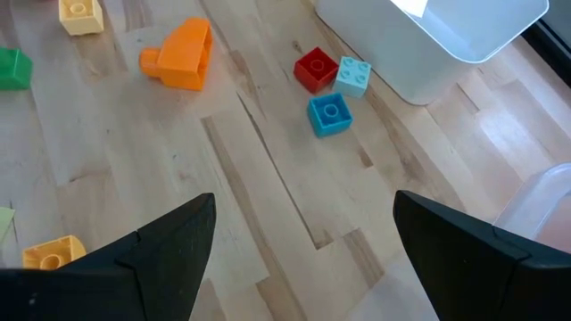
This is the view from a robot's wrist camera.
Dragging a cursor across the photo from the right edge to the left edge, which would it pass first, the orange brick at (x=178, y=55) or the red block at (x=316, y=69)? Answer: the red block
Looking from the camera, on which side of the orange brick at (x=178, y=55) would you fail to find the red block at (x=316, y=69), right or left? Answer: left
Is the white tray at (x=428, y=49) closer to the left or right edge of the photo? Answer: right
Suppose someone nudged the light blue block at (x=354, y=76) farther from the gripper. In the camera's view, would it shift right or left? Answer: right
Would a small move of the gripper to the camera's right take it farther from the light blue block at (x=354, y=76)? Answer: no
